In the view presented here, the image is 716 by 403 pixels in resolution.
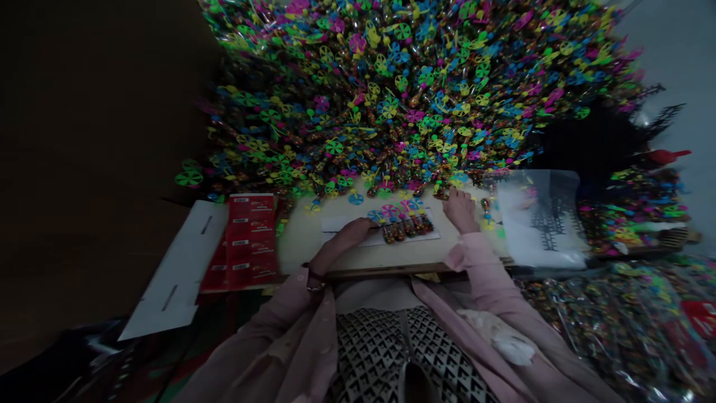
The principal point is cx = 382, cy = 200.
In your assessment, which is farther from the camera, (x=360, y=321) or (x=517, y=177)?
(x=517, y=177)

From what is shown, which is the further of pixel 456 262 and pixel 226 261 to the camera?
pixel 456 262

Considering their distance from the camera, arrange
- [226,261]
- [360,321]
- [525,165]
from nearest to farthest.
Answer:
[360,321] → [226,261] → [525,165]

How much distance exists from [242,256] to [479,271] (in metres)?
0.51

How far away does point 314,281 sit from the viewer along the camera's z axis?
0.33 m

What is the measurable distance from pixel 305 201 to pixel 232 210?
0.15m

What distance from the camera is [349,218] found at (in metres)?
0.46

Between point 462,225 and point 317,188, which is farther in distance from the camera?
point 317,188

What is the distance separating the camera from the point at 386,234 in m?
0.43

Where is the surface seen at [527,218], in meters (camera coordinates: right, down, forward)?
(0.459, 0.076, 0.560)

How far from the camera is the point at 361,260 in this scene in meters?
0.42

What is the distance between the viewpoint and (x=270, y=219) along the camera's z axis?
0.43m

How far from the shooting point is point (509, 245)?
513mm

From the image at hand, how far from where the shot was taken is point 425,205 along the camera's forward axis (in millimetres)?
530

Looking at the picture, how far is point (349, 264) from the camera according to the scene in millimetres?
394

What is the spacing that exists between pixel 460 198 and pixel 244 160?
568 millimetres

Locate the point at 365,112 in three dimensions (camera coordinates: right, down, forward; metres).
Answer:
(-0.048, -0.338, 0.516)

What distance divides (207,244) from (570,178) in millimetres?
1030

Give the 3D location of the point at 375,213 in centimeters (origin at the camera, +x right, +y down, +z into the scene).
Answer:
(-1.7, 4.5, 46.9)

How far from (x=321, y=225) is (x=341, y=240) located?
4.47 inches

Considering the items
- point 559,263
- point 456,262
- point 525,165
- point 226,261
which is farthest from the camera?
point 525,165

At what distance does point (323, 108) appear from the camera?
459 millimetres

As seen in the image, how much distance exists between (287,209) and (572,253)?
83.5 cm
